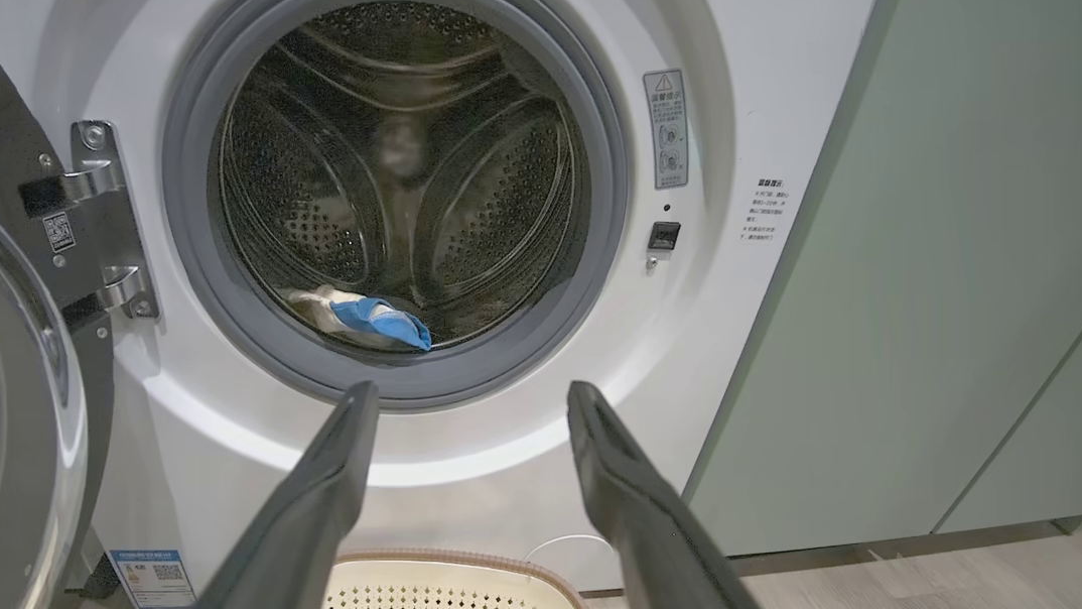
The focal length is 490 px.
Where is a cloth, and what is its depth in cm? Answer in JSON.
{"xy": [352, 316], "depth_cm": 43.3}
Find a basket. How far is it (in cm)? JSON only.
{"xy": [468, 603], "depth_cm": 50.8}
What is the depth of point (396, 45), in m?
0.34
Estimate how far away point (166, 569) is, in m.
0.49
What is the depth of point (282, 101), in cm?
36.3
